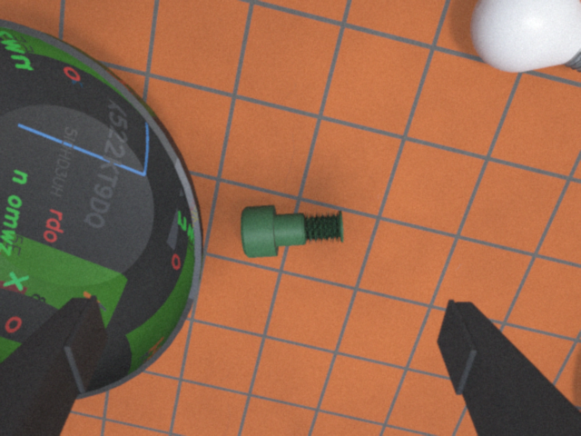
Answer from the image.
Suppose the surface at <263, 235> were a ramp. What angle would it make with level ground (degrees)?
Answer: 11
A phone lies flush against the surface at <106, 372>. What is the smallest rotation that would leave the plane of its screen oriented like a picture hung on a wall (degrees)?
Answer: 15
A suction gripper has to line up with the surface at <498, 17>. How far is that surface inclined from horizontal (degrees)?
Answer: 48
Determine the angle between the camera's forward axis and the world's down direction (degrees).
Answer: 19
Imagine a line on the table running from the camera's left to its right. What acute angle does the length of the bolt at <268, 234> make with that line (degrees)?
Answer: 5
